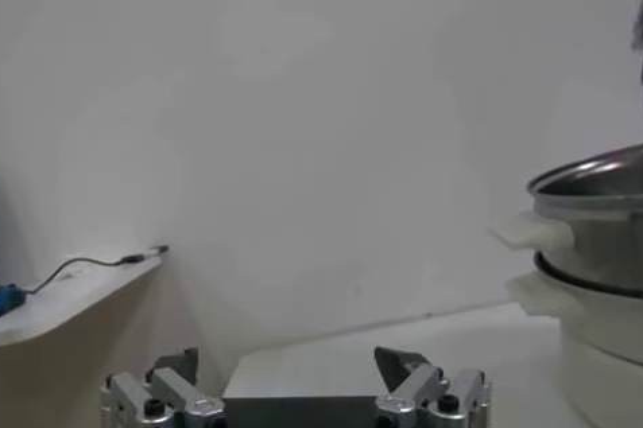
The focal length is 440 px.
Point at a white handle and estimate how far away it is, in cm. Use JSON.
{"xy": [534, 233], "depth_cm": 35.9}
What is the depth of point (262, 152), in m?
0.711
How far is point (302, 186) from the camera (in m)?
0.711
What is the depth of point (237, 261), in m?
0.757
